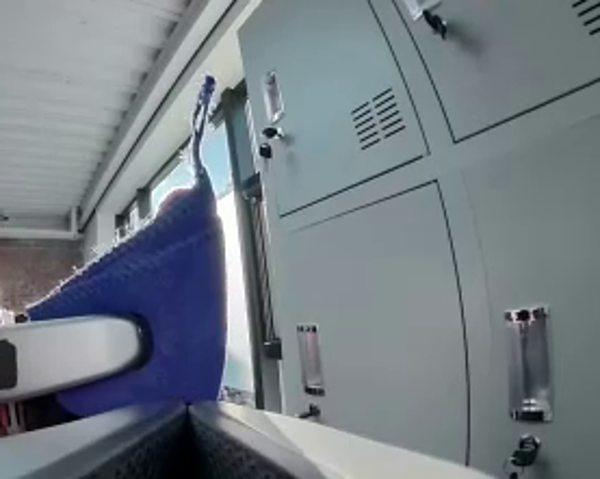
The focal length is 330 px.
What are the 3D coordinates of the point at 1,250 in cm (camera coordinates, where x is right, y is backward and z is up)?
(-334.1, -270.3, -10.2)

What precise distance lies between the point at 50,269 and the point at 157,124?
238.9cm

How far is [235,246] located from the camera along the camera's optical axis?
1.919 metres

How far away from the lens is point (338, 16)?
471 mm

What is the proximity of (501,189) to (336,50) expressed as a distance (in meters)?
0.309

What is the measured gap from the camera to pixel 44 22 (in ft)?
4.043

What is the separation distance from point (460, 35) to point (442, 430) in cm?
44.0

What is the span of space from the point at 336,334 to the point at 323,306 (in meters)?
0.045

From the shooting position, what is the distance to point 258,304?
5.322ft

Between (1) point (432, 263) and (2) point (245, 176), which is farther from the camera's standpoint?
(2) point (245, 176)

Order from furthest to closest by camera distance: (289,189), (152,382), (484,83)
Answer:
(289,189) > (484,83) > (152,382)

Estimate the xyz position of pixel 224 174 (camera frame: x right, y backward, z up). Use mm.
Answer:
(-466, -2020, 417)

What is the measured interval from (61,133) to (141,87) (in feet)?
2.888

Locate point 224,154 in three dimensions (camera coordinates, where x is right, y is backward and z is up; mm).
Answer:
(-465, -2021, 545)

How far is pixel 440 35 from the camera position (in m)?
0.362

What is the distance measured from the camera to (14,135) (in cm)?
191.7

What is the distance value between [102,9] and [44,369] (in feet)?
6.598

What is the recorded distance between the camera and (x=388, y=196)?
42.5 cm

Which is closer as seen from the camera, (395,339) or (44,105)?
(395,339)

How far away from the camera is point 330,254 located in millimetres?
481

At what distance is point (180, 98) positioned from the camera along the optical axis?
6.212 ft

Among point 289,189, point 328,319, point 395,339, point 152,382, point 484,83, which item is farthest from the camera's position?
point 289,189

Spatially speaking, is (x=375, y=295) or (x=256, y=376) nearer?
(x=375, y=295)
